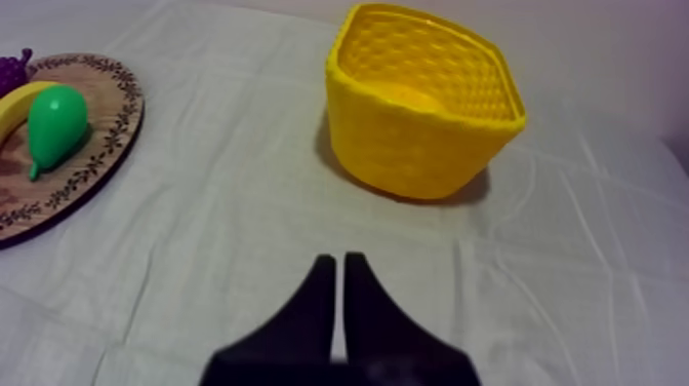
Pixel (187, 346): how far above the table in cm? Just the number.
0.0
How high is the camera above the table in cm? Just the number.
26.2
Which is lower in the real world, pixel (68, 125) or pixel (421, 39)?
pixel (68, 125)
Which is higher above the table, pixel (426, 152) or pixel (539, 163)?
pixel (426, 152)
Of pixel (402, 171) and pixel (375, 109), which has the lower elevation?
pixel (402, 171)
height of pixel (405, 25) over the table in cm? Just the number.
8.7
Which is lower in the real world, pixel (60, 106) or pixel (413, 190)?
pixel (413, 190)
